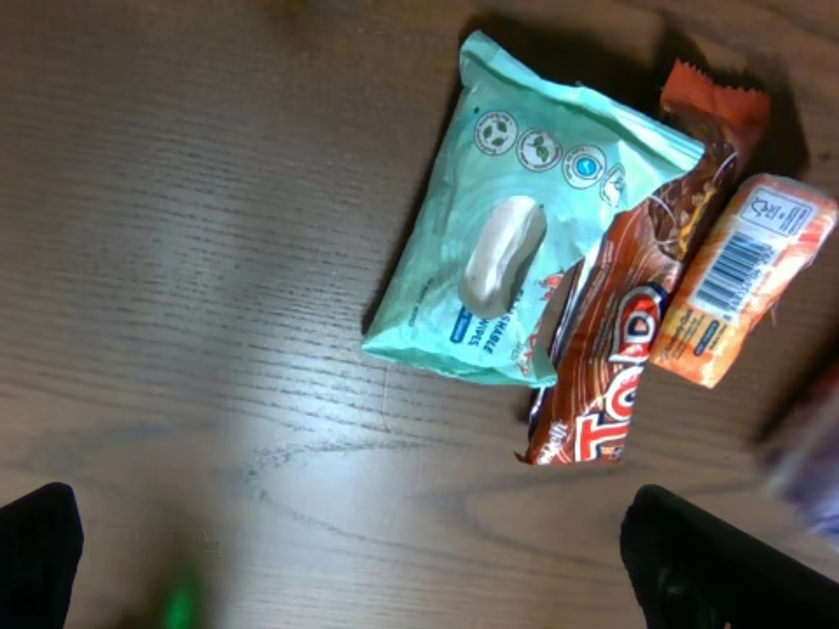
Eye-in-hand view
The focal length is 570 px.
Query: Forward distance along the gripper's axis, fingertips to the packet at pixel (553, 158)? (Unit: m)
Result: around 0.11 m
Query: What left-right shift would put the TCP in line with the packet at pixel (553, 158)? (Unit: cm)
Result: right by 6 cm
